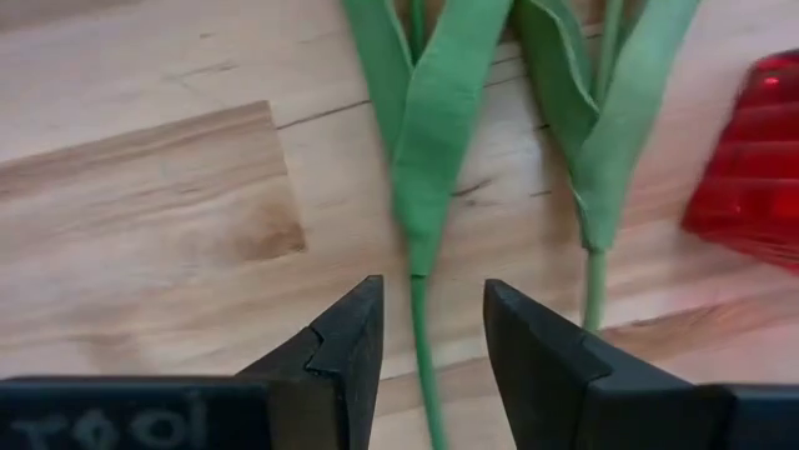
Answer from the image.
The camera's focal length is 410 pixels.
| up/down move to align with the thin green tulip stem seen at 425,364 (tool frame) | 2.6 cm down |
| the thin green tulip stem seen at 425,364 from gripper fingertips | 1 inch |
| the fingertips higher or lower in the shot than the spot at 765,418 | higher |
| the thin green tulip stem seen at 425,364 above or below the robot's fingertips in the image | below |
